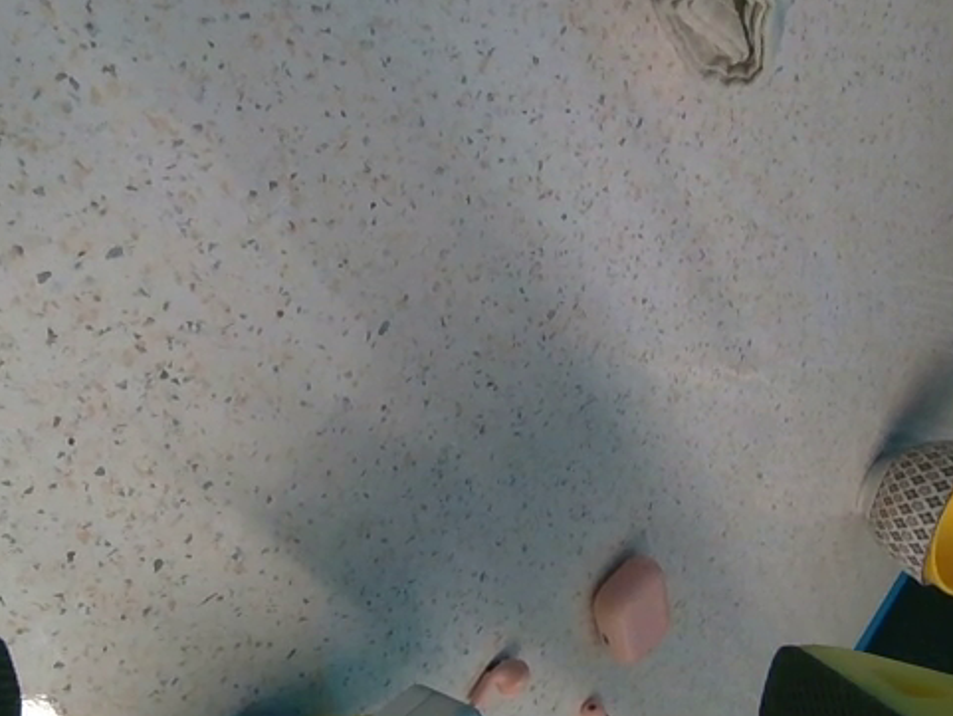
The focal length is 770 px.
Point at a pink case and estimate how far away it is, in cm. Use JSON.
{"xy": [629, 603], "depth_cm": 39.1}
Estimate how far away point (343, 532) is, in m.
0.28
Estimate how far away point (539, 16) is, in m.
0.26
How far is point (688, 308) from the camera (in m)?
0.37
